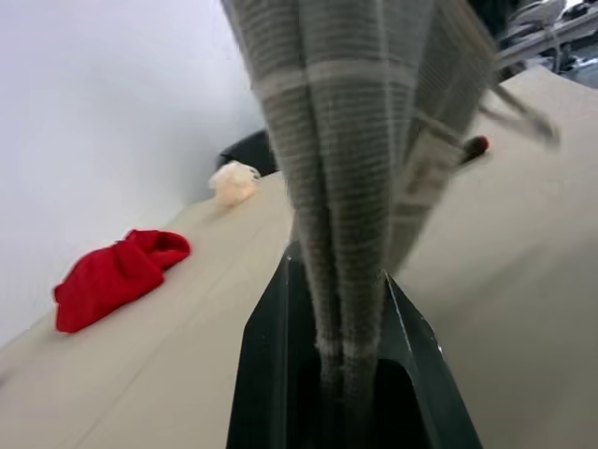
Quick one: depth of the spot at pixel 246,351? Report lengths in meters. approximately 0.064 meters
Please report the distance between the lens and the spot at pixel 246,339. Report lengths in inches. approximately 2.6 inches
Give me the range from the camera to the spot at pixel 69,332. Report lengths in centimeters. approximately 46.5 centimeters
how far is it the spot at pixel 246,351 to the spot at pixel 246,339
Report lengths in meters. approximately 0.003 meters
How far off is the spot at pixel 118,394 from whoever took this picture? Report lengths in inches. approximately 11.0 inches
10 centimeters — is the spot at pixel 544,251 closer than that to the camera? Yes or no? no
